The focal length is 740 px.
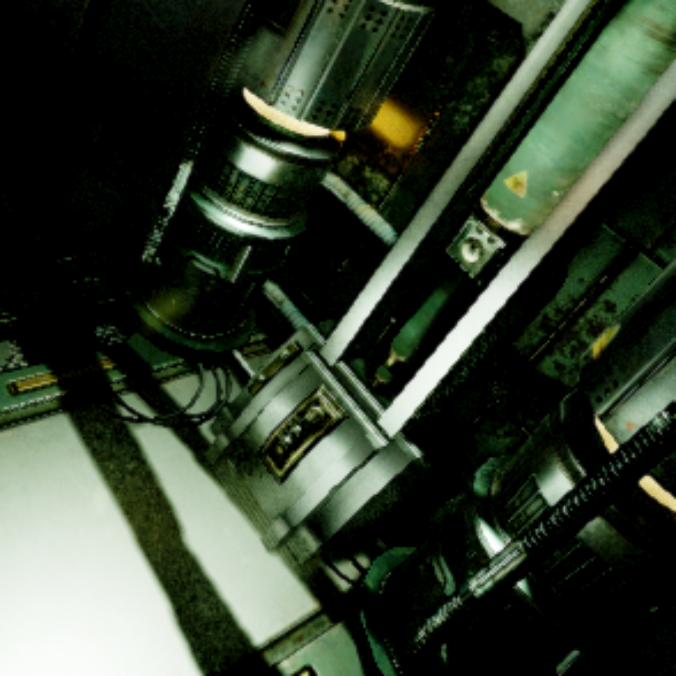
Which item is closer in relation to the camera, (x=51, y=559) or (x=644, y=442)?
(x=644, y=442)

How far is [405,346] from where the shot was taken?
11.7 ft

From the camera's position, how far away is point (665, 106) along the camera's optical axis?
260 cm

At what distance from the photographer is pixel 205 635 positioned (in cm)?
328

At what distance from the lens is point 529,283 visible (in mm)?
3148

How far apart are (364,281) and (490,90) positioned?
1.25 m

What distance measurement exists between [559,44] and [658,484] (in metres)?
1.51

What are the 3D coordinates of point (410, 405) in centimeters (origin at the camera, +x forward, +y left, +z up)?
(350, -29, -27)

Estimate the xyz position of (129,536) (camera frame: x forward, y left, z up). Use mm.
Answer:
(3371, 943, -868)

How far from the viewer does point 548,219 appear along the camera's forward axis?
2927 mm

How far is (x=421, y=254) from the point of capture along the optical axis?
3.41m

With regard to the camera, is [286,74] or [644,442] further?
[286,74]

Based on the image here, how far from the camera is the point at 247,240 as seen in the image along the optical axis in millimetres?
3738

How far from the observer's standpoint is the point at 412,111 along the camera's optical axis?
3.78 m

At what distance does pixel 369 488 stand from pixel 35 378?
1689mm

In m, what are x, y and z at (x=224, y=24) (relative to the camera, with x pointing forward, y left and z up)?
(4.43, 0.72, 2.02)

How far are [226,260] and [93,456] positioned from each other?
119 cm

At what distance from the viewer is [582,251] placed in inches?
135

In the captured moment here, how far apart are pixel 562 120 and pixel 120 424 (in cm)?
247

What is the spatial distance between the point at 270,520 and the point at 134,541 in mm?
730
